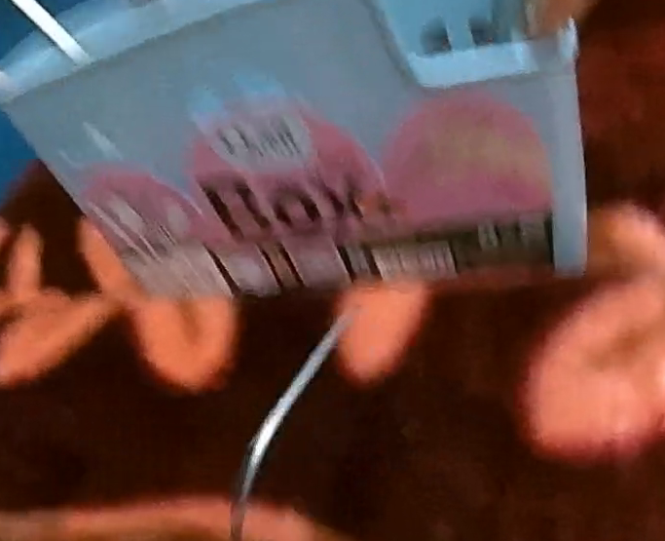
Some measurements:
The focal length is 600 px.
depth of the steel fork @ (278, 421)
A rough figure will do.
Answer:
The camera is 0.18 m from the steel fork @ (278, 421).
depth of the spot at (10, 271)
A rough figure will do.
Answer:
The camera is 0.34 m from the spot at (10, 271).
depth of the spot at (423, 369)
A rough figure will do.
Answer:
The camera is 0.18 m from the spot at (423, 369).
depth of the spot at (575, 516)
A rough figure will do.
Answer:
The camera is 0.13 m from the spot at (575, 516).
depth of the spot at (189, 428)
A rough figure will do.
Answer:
The camera is 0.19 m from the spot at (189, 428).
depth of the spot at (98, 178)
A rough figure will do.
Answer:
The camera is 0.20 m from the spot at (98, 178).
